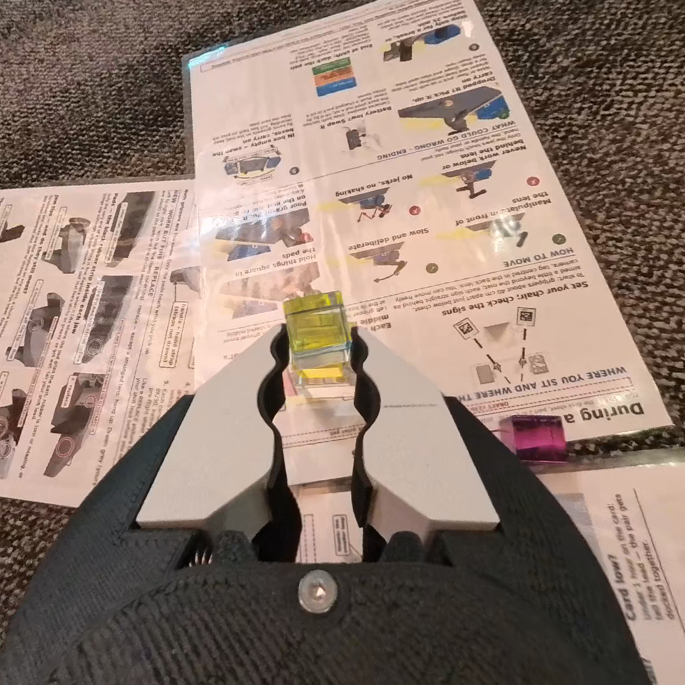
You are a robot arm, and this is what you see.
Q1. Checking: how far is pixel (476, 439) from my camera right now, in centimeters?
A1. 8.2 cm

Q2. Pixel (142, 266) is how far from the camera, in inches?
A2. 11.1 in

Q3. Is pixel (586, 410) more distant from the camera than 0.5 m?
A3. Nope

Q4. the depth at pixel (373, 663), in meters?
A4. 0.041 m

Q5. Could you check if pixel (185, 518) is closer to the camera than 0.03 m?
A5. Nope

